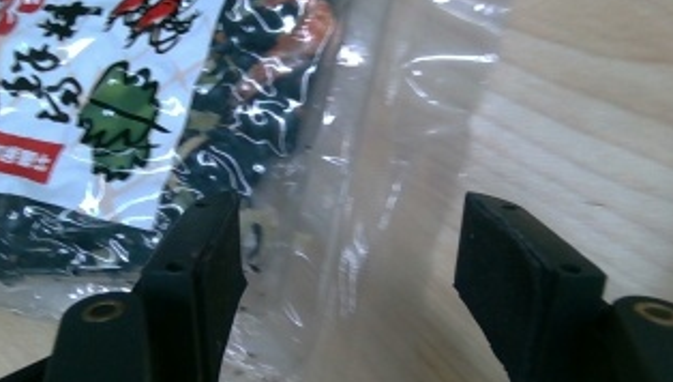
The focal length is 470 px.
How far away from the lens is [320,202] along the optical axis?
0.138 m

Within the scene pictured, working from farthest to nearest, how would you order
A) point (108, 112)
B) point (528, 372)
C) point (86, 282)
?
point (108, 112) > point (86, 282) > point (528, 372)

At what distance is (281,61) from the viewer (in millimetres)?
133

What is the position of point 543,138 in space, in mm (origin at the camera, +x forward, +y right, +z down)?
(135, 58, -15)

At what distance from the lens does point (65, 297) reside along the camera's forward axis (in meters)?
0.115

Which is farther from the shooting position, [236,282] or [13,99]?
[13,99]

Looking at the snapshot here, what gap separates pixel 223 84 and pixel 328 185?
0.041 meters

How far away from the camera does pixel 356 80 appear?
14.6 cm

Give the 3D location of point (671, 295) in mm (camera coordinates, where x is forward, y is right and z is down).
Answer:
(121, 84, 26)

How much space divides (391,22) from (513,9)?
3.6cm

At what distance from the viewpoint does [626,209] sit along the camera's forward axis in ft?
0.417

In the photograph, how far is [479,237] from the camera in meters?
0.093

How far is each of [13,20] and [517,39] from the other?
0.515 ft

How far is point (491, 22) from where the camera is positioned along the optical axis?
0.145m

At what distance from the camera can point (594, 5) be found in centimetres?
14.3

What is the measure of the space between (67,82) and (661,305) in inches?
5.95

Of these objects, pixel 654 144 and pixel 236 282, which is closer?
pixel 236 282

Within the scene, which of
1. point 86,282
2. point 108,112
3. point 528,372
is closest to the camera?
point 528,372

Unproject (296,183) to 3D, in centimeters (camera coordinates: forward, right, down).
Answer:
(13.9, -1.2, -0.2)

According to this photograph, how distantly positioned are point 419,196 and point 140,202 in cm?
7.6

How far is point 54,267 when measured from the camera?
4.81 inches

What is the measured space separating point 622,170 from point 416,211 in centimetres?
5.6

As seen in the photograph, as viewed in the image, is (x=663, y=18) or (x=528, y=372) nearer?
(x=528, y=372)
